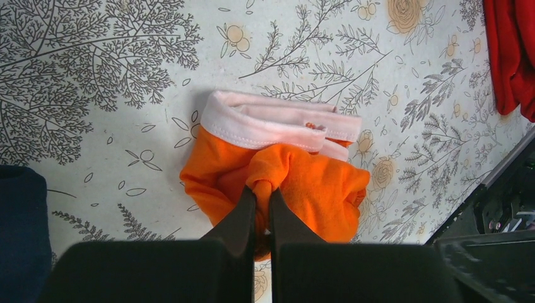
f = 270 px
(1) From the tips of the fingers, how far forward along the approach axis is the floral cloth @ 116,64?
Solution: approx. 3.9 centimeters
(2) Hey, is the orange cloth @ 322,184 within 2 centimeters of your fingertips right now?
Solution: no
(3) From the jaws, how far left or right is the floral cloth @ 116,64?
Solution: 7.4 centimeters left
